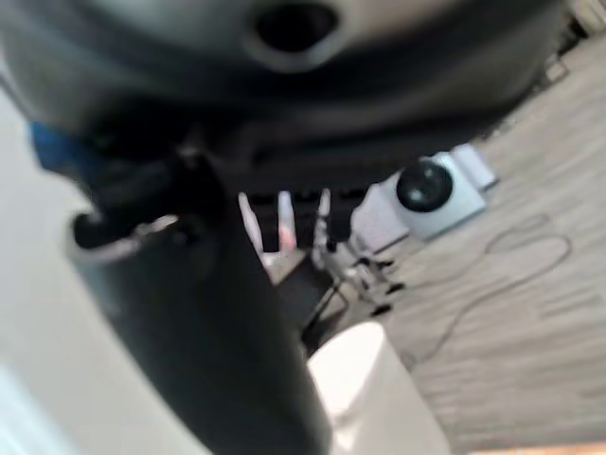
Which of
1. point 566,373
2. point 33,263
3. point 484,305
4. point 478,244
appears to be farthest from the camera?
point 478,244

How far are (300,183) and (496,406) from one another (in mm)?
1177

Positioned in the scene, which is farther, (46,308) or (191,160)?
(46,308)

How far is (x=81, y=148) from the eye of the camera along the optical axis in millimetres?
58

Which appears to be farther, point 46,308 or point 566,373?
point 566,373

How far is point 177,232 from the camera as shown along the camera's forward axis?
0.209ft

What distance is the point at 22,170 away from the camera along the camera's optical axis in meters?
0.239

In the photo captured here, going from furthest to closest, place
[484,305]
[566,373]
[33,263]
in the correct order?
[484,305] > [566,373] > [33,263]

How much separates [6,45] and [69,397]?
1.125ft

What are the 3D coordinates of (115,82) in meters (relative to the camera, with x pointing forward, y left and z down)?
(0.049, 0.032, -0.027)

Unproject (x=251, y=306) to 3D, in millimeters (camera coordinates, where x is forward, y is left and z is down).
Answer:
(80, 14, 19)

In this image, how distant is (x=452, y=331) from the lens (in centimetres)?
135.9

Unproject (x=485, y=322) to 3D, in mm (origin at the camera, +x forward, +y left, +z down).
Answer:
(1261, -807, 366)

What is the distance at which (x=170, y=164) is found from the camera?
61mm

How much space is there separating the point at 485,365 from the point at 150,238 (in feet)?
4.361

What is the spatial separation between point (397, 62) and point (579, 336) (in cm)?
125.6

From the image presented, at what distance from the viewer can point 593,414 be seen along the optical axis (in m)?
0.695

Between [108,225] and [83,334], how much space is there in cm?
25.6

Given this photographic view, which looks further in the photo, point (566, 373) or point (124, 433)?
point (566, 373)

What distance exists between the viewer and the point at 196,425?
0.094 metres

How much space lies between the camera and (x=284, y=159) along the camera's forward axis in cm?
6.3

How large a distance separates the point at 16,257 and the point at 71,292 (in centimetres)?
5.3

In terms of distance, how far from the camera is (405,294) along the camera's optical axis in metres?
1.962
